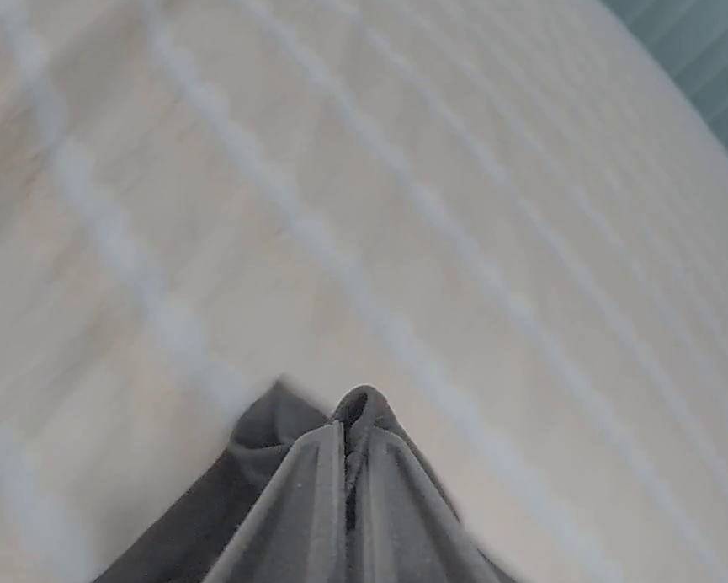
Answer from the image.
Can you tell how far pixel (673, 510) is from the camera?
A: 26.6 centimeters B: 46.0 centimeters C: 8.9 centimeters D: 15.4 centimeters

A

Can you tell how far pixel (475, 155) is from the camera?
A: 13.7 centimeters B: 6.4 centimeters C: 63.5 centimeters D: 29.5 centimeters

D

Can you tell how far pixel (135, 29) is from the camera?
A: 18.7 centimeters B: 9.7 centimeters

A

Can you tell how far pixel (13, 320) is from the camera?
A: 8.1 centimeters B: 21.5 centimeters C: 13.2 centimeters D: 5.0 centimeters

C

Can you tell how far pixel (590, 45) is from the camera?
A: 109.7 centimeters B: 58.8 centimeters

B

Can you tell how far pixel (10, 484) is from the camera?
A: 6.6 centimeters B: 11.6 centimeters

B

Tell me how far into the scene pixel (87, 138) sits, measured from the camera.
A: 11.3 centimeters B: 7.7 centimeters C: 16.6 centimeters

C

